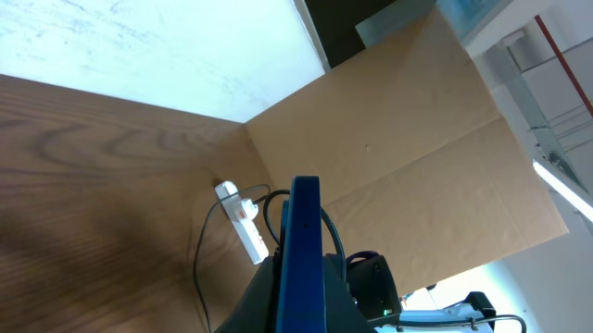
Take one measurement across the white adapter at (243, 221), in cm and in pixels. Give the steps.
Real span: about 5.9 cm
Edge pixels: (234, 226), (257, 214)
Span in pixels = sqrt((257 - 234)^2 + (226 - 214)^2) = 26 px
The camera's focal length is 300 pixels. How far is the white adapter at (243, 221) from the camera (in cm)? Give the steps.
Depth = focal length * real span / span in pixels = 300 * 5.9 / 26 = 68.1 cm
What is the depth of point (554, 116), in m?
2.62
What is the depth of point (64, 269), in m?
0.32
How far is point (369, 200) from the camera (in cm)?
103.2
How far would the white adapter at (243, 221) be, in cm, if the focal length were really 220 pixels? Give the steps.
Depth = focal length * real span / span in pixels = 220 * 5.9 / 26 = 49.9 cm
